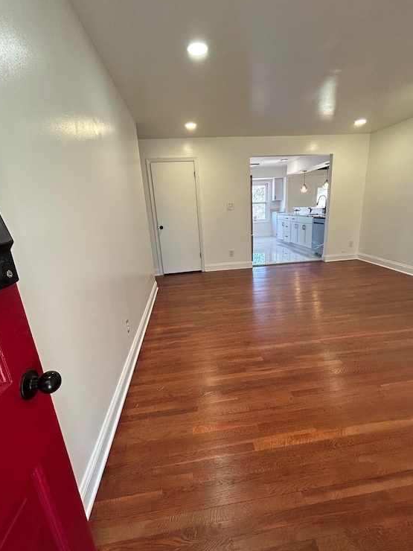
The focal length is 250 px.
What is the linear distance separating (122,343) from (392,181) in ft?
17.1

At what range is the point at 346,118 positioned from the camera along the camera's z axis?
3.88 m

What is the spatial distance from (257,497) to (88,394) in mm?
955

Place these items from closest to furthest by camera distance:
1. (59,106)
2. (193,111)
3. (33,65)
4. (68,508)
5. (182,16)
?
(68,508), (33,65), (59,106), (182,16), (193,111)

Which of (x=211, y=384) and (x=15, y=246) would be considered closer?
(x=15, y=246)

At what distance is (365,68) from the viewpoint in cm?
243

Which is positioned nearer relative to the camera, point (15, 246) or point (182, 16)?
point (15, 246)

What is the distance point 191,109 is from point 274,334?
3.00m

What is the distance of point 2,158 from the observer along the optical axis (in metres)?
0.83

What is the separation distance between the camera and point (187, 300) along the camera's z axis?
3668 millimetres

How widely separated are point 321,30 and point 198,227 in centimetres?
339

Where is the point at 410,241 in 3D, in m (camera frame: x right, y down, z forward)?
(3.50, -0.56, 4.11)

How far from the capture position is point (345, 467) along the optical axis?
120cm

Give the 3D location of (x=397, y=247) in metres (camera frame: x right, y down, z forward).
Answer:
(3.47, -0.49, 4.38)

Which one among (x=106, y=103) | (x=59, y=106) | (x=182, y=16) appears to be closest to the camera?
(x=59, y=106)

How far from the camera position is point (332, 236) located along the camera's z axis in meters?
5.26

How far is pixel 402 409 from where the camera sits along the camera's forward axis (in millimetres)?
1515

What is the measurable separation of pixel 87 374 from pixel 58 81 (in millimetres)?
1458

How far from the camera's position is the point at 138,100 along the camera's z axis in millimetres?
2952

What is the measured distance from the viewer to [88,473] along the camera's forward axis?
115cm

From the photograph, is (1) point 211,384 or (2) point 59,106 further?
(1) point 211,384

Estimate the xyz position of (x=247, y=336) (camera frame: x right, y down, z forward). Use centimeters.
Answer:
(43, 64, 252)

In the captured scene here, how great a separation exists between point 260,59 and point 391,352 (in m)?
2.84
